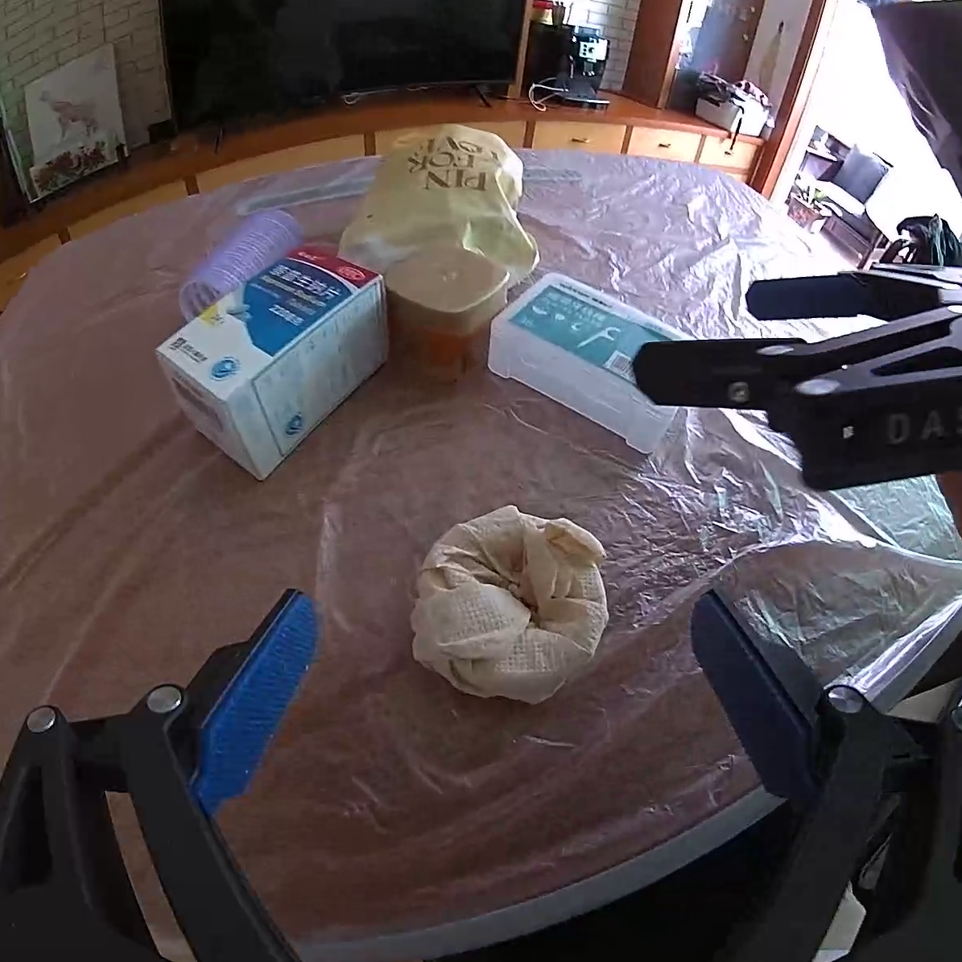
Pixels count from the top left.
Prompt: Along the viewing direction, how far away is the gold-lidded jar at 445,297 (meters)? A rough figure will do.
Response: 0.17 meters

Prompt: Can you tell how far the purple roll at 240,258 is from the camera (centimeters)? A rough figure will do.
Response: 19 centimeters

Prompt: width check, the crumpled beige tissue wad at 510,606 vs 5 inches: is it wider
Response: no

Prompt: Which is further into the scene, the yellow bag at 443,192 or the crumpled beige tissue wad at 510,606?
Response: the yellow bag

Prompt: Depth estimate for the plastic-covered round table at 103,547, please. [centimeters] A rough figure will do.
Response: 14 centimeters

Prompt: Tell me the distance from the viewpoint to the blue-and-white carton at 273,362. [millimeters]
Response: 137 millimeters

